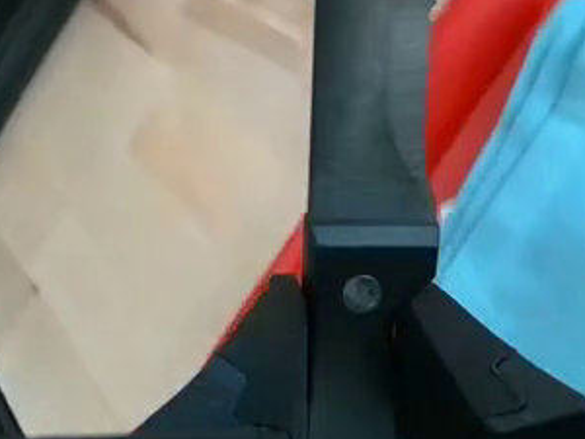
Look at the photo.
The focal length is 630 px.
Input: How far is it from the dark serrated knife at (371, 24) over to pixel (80, 383)? (Unit: meters) Roughly is fine.
Output: 0.25 meters.
Input: If you stretched a string from pixel (8, 47) straight to pixel (0, 155), how long would it be? (Unit: meters) Roughly is fine.
Output: 0.06 meters.
Input: How far away from the viewer does the dark serrated knife at (371, 24) sit? (Unit: meters) Roughly is fine.
Output: 0.09 meters.
Input: Which is closer to where the photo was taken from, pixel (180, 217) or pixel (0, 155)?
Output: Pixel (180, 217).
Input: Which is nearer in depth, pixel (8, 47) or pixel (392, 8)?
Output: Pixel (392, 8).
Input: Now determine: pixel (90, 266) or pixel (291, 170), which is farther from the camera?
Output: Pixel (90, 266).
Input: I'd like the distance from the camera to pixel (80, 383). (Unit: meters) Roughly is fine.
Output: 0.29 meters.
